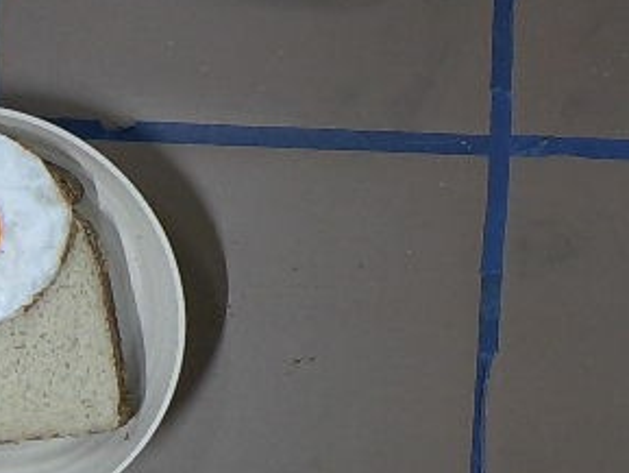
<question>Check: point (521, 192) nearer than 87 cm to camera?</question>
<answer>yes</answer>
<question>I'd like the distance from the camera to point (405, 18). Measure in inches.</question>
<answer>18.6</answer>
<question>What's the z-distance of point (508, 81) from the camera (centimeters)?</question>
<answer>47.1</answer>
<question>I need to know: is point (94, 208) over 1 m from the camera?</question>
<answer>no</answer>
